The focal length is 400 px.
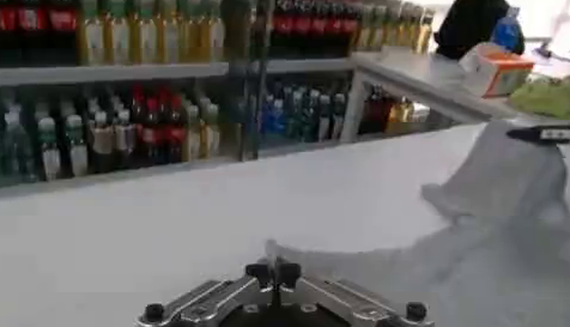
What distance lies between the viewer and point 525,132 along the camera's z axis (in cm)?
48.7

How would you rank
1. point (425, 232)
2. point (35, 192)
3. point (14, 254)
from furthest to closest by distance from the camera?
point (35, 192) → point (425, 232) → point (14, 254)

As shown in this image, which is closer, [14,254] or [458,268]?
[14,254]

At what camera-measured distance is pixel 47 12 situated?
94.7cm

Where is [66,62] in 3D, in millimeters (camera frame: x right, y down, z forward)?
(-580, -267, 1001)

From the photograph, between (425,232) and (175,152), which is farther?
(175,152)

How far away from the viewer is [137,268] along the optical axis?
32.2cm

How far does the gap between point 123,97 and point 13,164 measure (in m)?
0.387

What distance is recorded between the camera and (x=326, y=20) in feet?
4.681

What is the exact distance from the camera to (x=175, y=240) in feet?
1.190

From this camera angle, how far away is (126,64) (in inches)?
42.97

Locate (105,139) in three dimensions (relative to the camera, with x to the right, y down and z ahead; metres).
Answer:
(-0.530, -0.071, 1.126)

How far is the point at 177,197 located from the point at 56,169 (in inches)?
33.03

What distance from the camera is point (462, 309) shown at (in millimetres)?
343

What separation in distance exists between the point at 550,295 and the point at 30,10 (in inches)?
44.44

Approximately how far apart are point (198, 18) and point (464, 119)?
0.795 m

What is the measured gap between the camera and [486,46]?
3.638ft
